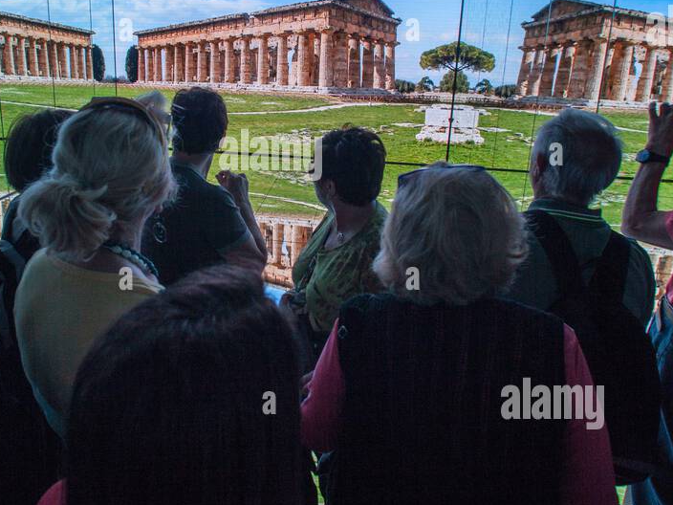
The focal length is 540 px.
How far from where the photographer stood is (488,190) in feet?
3.10

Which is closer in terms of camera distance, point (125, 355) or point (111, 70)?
point (125, 355)

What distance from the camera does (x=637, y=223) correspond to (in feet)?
4.59

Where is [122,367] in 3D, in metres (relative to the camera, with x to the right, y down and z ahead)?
(-0.22, 0.11, 0.53)

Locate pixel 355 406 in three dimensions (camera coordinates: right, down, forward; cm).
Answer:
(2, 23, 86)

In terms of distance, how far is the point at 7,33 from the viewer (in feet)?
22.1

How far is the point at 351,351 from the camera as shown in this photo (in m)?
0.85

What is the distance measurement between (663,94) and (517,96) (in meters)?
1.10

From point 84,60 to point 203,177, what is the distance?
5840 mm

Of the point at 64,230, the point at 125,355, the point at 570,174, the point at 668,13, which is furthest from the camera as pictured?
the point at 668,13

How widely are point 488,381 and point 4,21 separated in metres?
8.27

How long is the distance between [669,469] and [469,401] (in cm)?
85

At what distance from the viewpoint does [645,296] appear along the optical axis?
4.16ft

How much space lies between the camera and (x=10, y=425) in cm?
75

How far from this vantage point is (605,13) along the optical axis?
15.3ft

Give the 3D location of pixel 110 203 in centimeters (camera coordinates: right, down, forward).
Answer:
(-41, -9, 92)

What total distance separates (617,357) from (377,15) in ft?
13.7

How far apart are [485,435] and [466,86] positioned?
154 inches

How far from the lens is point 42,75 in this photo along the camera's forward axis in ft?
19.5

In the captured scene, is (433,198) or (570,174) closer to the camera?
(433,198)

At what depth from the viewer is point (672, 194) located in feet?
37.1

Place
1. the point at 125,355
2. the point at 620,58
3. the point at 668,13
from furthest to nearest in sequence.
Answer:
the point at 620,58
the point at 668,13
the point at 125,355

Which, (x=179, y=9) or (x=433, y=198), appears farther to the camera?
(x=179, y=9)
